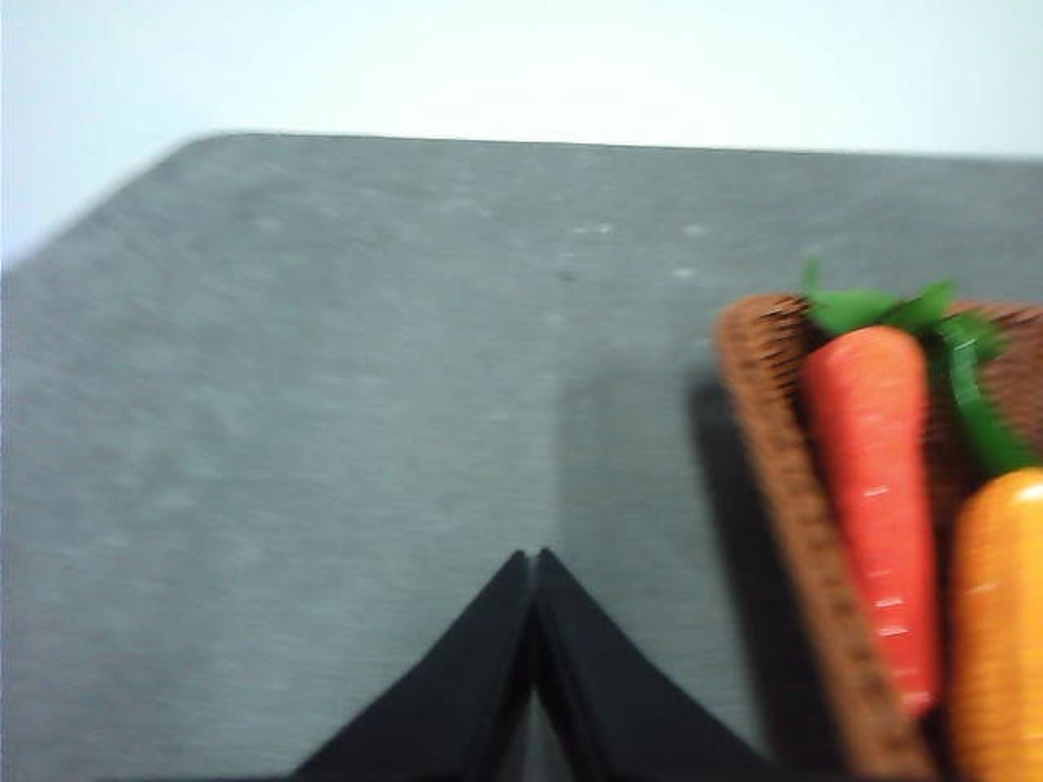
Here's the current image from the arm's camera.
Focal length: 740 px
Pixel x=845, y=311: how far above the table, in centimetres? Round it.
Roughly 7 cm

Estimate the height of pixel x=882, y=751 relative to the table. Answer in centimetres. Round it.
Roughly 6 cm

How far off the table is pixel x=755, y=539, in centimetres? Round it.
Roughly 0 cm

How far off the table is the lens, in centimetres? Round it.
Roughly 21 cm

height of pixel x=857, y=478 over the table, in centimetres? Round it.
Roughly 5 cm

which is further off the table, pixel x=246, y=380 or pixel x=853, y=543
Pixel x=853, y=543

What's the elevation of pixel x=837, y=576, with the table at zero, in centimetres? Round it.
Roughly 7 cm

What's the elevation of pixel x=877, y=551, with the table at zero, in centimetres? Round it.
Roughly 4 cm

